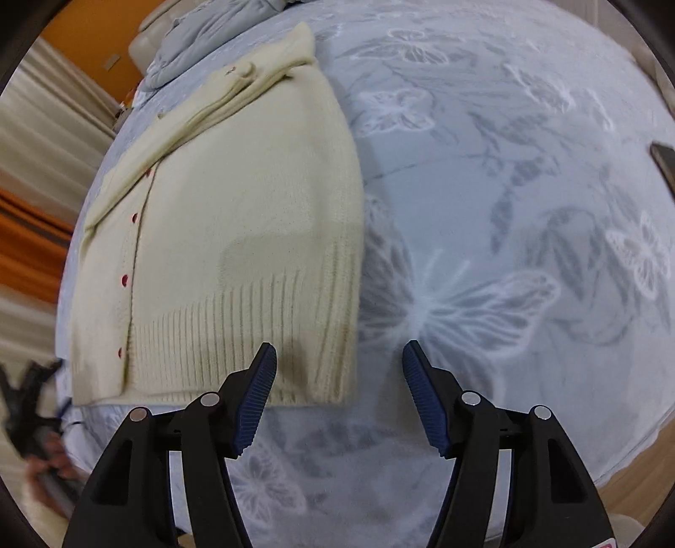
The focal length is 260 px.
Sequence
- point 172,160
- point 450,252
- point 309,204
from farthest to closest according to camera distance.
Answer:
point 172,160 > point 309,204 > point 450,252

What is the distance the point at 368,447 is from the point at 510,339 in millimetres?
85

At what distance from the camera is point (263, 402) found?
96mm

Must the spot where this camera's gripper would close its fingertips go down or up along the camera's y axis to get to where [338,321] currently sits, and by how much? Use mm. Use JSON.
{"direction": "up", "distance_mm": 20}

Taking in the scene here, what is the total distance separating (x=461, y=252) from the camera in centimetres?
12.2

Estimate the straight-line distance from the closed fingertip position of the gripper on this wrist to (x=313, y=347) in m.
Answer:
0.021

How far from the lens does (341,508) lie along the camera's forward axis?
10.2 centimetres

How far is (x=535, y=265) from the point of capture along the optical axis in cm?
10.6

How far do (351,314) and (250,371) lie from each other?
1.93 inches

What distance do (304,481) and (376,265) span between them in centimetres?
12.6

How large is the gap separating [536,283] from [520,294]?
0.038 ft

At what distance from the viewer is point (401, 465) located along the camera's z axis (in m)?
0.100

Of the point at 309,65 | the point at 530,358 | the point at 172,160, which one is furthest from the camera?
the point at 172,160

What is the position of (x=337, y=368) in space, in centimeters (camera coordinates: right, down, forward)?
(0.0, 3.7, 10.9)

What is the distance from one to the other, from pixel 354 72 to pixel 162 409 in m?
0.354

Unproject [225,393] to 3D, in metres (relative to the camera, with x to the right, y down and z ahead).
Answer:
(-0.040, 0.039, 0.081)

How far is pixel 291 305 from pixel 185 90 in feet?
2.183

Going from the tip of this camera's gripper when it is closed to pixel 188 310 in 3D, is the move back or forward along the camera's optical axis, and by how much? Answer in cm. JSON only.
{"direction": "forward", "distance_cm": 3.3}

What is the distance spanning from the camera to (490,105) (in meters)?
0.140

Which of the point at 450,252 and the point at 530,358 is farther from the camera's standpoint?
the point at 450,252

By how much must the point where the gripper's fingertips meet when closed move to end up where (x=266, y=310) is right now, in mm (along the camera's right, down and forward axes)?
(-41, -21, 11)

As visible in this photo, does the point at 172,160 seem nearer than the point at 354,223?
No

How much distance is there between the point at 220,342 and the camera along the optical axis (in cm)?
14.6

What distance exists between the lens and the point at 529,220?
112 mm

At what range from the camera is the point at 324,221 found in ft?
0.438

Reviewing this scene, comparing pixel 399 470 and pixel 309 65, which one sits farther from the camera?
pixel 309 65

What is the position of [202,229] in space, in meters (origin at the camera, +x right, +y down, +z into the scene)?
(-0.106, -0.042, 0.181)
